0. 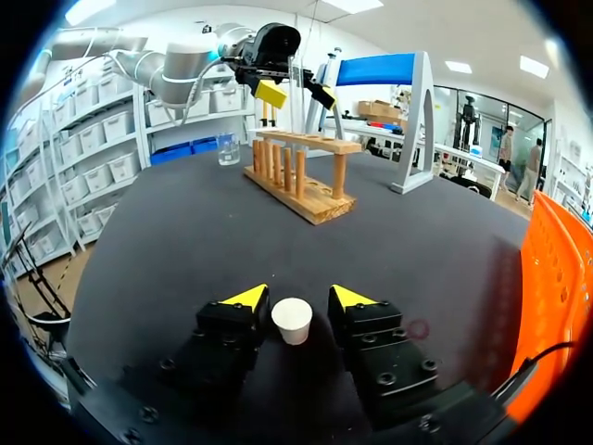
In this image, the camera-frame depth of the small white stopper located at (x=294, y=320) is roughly 3.4 in.
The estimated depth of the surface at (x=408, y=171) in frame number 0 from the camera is 11.2 in.
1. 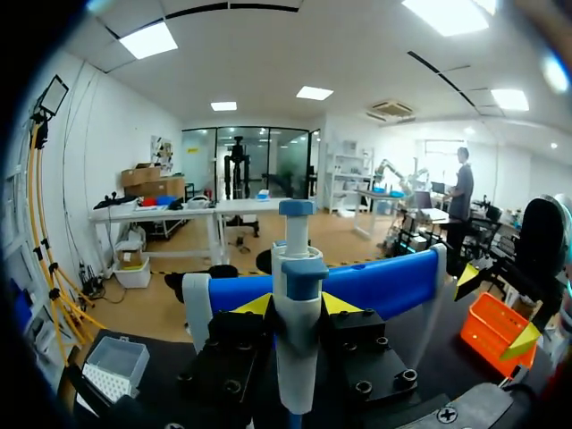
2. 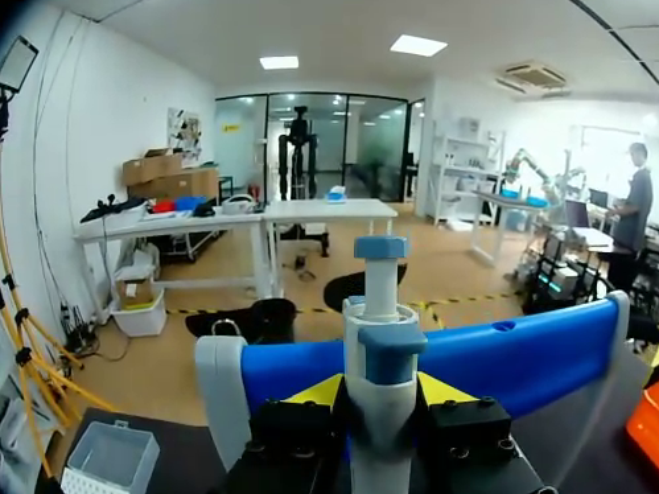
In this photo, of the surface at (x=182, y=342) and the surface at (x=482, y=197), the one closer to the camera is the surface at (x=182, y=342).
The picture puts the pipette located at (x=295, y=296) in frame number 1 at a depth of 3.2 in.
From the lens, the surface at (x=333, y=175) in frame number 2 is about 223.7 in away.
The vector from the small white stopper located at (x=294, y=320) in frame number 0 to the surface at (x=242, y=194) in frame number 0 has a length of 9.8 in.
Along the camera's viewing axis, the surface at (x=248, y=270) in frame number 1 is 79.9 in out.
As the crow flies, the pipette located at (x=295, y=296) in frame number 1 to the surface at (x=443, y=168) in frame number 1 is 245.8 in.
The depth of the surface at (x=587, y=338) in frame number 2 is 4.8 in.
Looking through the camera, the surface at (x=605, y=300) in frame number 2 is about 5.3 in away.
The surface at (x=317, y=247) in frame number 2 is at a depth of 128.2 in.
